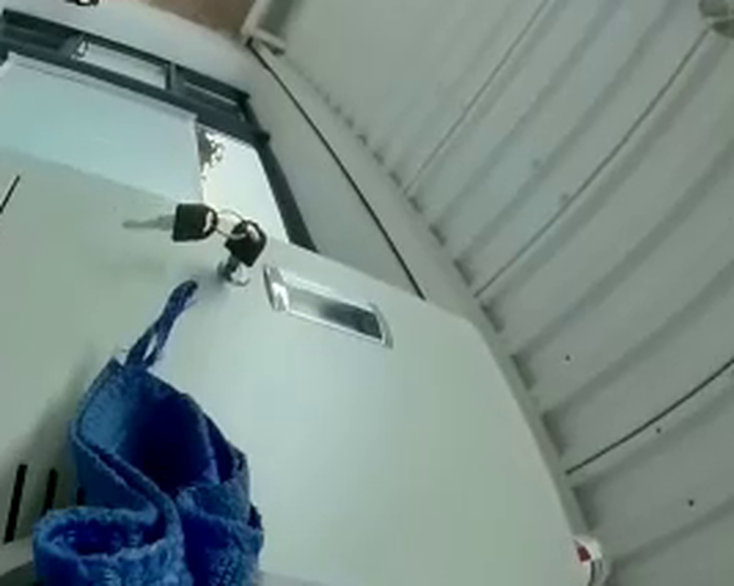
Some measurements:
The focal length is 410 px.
The grey door at (388, 447) vs the cloth at (141, 584): how much deeper into the scene is the first?
A) 5.0 in
B) 7.3 in
B
Distance of the surface at (193, 48) from camera < 70 in?
A) Yes
B) No
B
Does the camera see the surface at (531, 210) at a greater distance than the surface at (147, 411)?
A) No
B) Yes
B
Checking: how far is the surface at (61, 254) from my camera right now?
A) 6.4 in
B) 4.3 in
A
nearer the camera? the surface at (537, 419) or the surface at (314, 290)
A) the surface at (314, 290)
B) the surface at (537, 419)
A
What's the distance to the surface at (501, 573) from the camera position?
A) 9.3 in
B) 4.3 in
A
how far is it the cloth at (141, 584) to the grey door at (388, 447)
A) 13.1 in
B) 7.7 in
B
